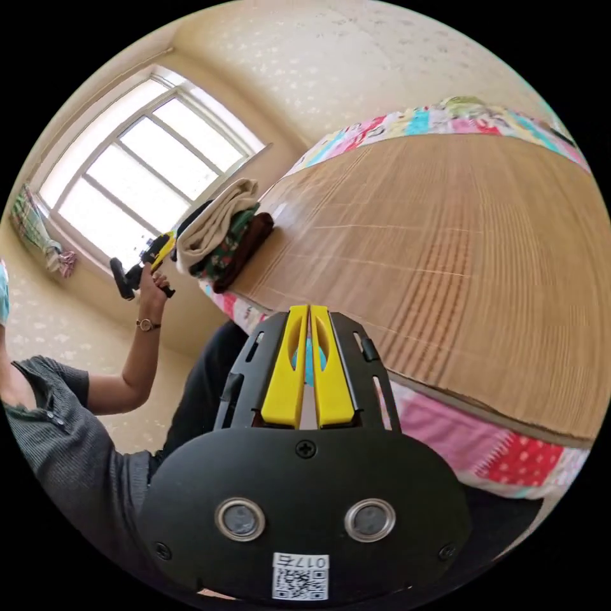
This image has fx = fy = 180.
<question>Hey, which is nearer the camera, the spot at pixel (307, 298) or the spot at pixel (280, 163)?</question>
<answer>spot at pixel (307, 298)</answer>
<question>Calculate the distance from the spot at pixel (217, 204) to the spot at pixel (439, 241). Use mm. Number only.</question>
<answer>559</answer>
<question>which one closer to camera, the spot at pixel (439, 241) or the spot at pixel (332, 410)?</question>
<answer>spot at pixel (332, 410)</answer>
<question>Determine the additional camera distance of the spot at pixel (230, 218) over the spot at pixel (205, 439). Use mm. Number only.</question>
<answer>422</answer>
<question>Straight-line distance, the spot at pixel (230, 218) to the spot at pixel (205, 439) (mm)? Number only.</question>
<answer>567</answer>
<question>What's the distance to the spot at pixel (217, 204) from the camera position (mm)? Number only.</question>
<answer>440</answer>
